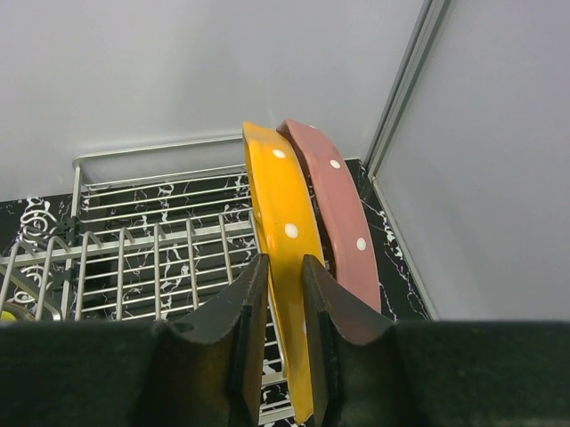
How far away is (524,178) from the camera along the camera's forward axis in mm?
374

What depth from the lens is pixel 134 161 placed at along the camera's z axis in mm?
577

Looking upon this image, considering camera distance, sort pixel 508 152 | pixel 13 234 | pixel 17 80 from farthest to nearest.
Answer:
pixel 13 234 > pixel 17 80 > pixel 508 152

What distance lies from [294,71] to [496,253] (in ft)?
1.193

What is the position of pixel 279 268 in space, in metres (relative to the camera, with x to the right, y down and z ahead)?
(-0.004, 0.022, 0.152)

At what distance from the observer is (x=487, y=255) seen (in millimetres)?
440

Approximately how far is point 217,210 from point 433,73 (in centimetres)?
39.7

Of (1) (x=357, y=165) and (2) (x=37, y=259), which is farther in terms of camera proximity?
(1) (x=357, y=165)

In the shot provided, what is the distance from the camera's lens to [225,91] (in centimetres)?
50.6

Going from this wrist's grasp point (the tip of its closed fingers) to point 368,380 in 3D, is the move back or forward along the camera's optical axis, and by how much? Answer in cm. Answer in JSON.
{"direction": "back", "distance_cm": 10.1}

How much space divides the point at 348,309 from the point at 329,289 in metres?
0.015

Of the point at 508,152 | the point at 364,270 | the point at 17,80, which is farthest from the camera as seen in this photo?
the point at 17,80

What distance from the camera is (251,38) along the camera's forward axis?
0.448 meters

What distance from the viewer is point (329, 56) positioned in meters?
0.495

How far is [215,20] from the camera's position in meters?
0.419

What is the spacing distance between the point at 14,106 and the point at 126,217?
0.214 meters

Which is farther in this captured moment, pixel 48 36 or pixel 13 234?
pixel 13 234

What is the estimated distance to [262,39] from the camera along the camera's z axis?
0.452 m

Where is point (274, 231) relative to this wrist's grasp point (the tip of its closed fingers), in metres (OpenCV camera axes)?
(-0.004, -0.013, 0.005)

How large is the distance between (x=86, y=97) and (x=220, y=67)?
0.184 meters

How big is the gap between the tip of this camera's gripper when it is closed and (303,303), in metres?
0.020

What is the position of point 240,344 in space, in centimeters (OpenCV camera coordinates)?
(-1.1, 3.0, 8.2)

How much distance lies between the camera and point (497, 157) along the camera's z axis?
405 mm

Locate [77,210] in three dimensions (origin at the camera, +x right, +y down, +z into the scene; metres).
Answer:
(-0.316, -0.010, 0.518)

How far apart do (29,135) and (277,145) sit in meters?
0.482

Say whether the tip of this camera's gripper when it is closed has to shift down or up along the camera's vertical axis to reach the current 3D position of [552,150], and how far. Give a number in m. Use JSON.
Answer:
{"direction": "up", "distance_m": 0.085}

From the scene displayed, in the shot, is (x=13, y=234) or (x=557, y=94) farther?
(x=13, y=234)
